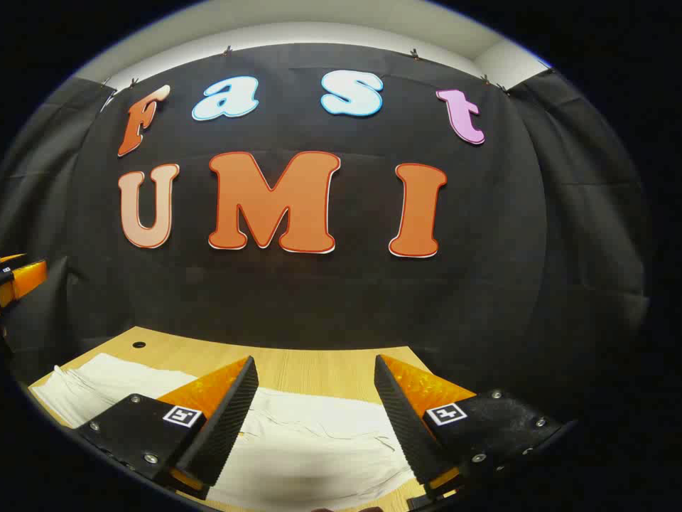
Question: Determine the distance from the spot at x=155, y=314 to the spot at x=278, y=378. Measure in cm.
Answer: 47.8

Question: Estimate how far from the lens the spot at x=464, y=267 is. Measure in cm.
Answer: 71.0

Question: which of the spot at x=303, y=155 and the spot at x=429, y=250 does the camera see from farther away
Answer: spot at x=429, y=250

